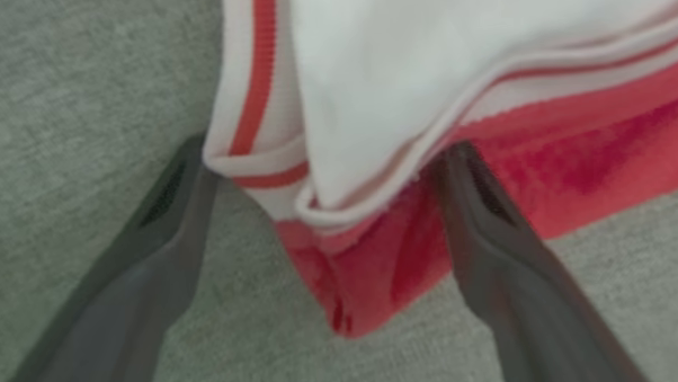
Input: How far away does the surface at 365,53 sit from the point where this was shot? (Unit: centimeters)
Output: Around 8.1cm.
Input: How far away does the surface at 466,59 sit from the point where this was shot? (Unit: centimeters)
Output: Around 8.4cm.
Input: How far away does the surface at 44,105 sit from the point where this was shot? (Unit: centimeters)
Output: Around 7.9cm.
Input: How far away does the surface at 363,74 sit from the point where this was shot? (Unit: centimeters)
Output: Around 8.2cm.
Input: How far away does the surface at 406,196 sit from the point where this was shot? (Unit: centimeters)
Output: Around 9.8cm.
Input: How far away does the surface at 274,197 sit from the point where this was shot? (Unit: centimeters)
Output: Around 9.3cm.
